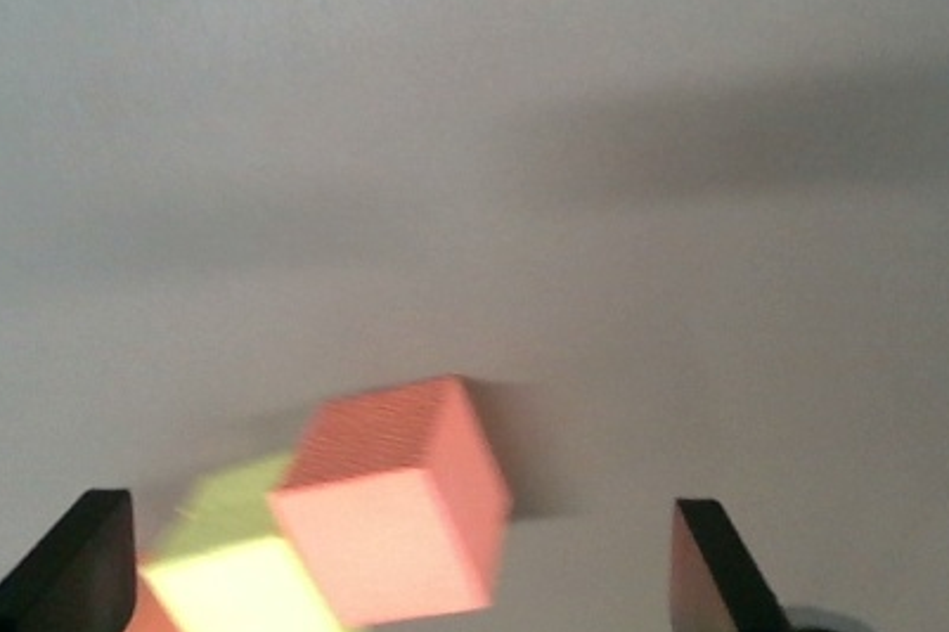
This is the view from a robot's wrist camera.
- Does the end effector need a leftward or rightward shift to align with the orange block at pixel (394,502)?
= left
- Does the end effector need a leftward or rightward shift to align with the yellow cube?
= left
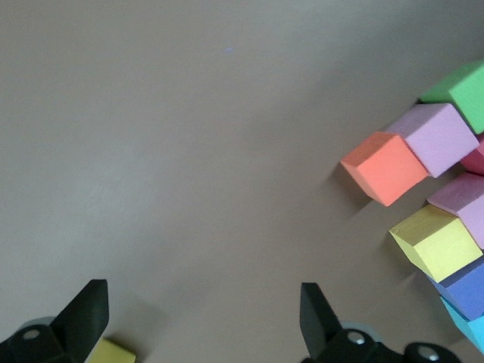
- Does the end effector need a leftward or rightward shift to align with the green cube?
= right
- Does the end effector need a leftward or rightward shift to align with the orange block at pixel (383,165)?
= right
